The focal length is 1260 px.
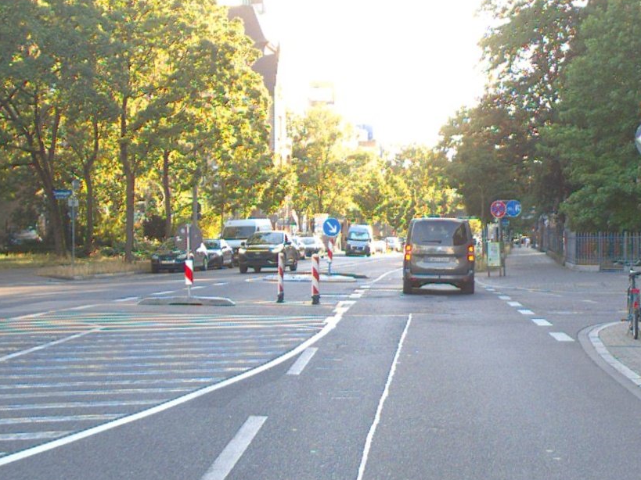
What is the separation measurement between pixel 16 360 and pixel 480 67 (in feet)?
176

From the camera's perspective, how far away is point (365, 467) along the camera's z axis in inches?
325

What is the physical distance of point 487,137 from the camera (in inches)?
2671

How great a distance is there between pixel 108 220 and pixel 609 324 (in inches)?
2048

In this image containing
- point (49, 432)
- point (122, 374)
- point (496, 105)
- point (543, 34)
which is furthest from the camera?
point (496, 105)

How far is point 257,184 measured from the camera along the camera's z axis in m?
73.4

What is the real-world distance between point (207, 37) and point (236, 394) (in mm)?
40357

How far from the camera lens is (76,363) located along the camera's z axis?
14497 millimetres

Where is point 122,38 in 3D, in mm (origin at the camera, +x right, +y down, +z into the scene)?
(-7885, -7709, 51703)

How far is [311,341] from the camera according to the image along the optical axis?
57.0 ft

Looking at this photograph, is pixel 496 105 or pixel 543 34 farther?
pixel 496 105

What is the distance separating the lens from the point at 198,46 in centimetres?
5127

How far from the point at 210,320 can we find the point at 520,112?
125 feet

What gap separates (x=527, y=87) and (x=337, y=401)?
48937 mm

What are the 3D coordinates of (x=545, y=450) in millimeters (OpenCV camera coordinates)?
(1583, 1418, 8818)

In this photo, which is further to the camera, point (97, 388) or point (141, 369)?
point (141, 369)

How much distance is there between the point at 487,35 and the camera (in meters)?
62.7

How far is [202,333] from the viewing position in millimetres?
18896

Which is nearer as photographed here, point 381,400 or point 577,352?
point 381,400

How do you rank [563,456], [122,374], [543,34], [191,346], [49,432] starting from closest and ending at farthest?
[563,456] → [49,432] → [122,374] → [191,346] → [543,34]

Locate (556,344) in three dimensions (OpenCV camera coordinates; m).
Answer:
(3.25, 1.37, 17.20)

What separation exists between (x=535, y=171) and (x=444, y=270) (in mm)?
29295

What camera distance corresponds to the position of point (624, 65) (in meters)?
48.7
